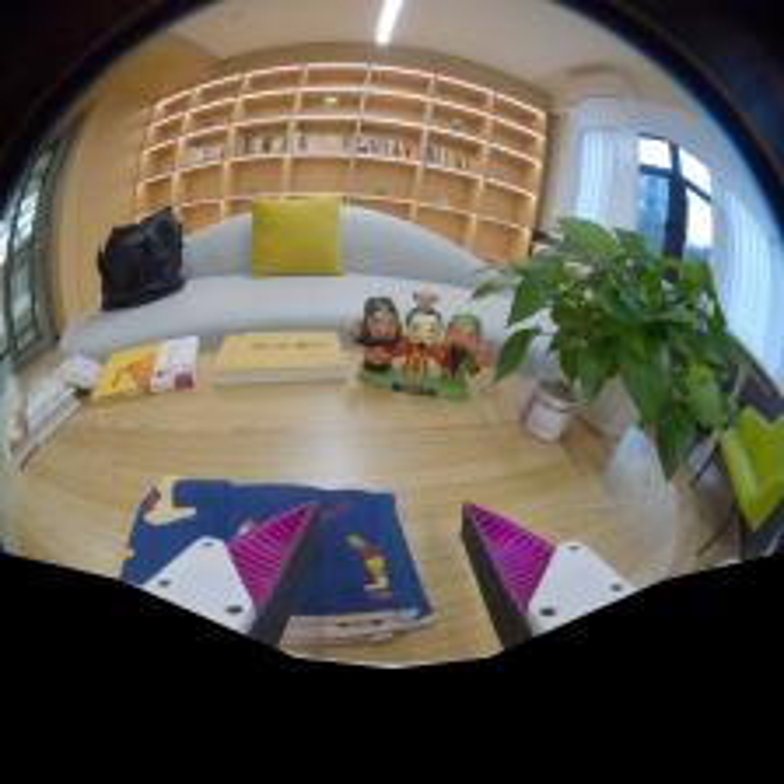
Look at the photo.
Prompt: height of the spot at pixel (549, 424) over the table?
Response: 0.030m

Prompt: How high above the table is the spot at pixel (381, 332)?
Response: 0.083m

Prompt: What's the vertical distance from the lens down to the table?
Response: 0.249m

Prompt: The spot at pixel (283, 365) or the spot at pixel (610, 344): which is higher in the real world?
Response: the spot at pixel (610, 344)

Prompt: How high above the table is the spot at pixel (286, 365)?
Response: 0.025m

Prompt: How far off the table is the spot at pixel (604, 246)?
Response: 0.281m

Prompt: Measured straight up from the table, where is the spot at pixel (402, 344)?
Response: 0.059m

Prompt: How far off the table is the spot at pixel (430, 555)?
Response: 0.000m

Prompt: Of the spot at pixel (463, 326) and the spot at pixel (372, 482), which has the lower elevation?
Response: the spot at pixel (372, 482)

